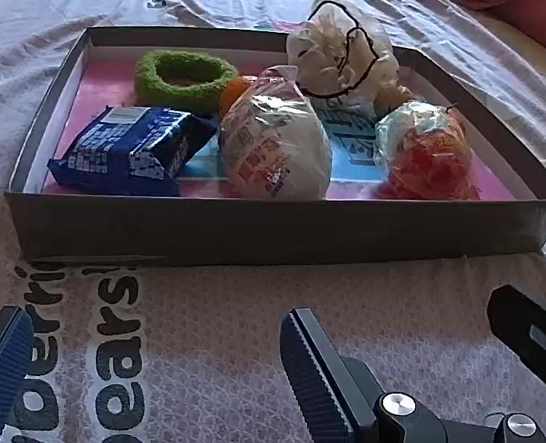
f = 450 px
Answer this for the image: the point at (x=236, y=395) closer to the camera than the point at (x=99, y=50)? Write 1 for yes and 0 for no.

1

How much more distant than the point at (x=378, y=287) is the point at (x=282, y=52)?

About 16.9 cm

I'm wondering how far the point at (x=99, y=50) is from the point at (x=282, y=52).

About 15.5 cm

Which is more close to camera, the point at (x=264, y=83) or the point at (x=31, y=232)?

The point at (x=31, y=232)

